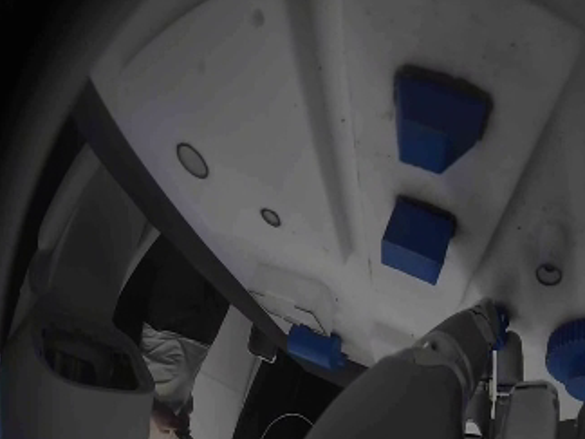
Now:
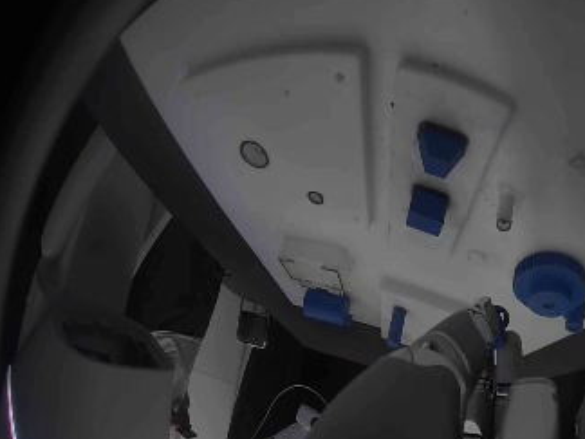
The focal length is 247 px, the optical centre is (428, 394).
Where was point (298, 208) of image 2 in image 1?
[257, 230]
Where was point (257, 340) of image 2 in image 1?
[267, 353]
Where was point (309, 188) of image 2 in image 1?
[261, 205]
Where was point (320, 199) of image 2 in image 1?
[276, 220]
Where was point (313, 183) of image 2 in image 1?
[263, 197]
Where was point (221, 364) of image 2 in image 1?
[229, 371]
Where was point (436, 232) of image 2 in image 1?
[430, 277]
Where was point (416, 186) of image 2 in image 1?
[400, 199]
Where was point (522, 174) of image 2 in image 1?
out of view
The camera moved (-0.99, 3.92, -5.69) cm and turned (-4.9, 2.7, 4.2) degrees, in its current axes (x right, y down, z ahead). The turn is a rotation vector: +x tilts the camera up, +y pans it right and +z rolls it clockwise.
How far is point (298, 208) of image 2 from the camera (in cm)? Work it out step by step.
Same point in image 1: (257, 230)
Lens distortion: too large to triangulate
Depth ≈ 15.9 cm
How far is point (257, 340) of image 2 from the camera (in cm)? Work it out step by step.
Same point in image 1: (267, 353)
Lens distortion: too large to triangulate
Depth ≈ 139.8 cm
